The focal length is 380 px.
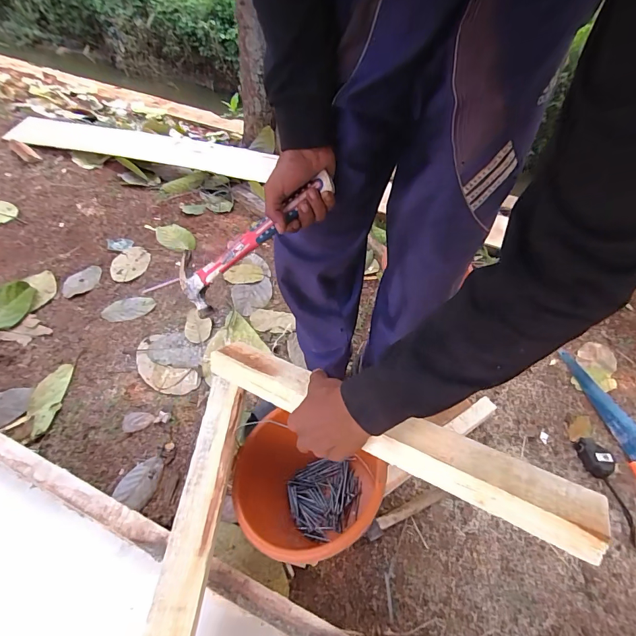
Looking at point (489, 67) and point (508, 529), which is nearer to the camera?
point (489, 67)

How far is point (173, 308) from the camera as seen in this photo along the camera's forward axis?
1.09 meters

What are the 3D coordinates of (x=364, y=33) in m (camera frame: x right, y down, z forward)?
(0.053, -0.327, 0.434)

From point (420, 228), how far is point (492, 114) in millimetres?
159

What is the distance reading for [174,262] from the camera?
48.39 inches

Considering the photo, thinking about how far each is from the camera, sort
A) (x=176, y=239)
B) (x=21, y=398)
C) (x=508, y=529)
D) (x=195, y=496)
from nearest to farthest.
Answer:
(x=195, y=496)
(x=508, y=529)
(x=21, y=398)
(x=176, y=239)

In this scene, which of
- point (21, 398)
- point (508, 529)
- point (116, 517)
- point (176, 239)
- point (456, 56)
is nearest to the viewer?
point (456, 56)

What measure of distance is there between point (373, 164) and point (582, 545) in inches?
19.45

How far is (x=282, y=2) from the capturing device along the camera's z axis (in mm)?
421

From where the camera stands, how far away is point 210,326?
104.9 centimetres

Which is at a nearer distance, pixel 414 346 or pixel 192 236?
pixel 414 346

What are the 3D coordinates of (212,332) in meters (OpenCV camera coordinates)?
(-0.289, 0.040, 1.038)

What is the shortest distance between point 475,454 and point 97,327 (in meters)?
1.00

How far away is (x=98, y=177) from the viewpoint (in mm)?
1604

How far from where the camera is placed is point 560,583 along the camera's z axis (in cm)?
70.2

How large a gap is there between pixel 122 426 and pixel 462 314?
2.616 ft

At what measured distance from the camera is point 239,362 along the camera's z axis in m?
0.55

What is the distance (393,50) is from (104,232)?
1229mm

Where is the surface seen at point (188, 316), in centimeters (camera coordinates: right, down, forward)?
(-36.5, -0.5, 106.4)

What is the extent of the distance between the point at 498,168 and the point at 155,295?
967 mm

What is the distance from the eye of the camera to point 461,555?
0.72m

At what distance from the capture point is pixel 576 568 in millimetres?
718

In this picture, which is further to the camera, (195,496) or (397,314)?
(397,314)
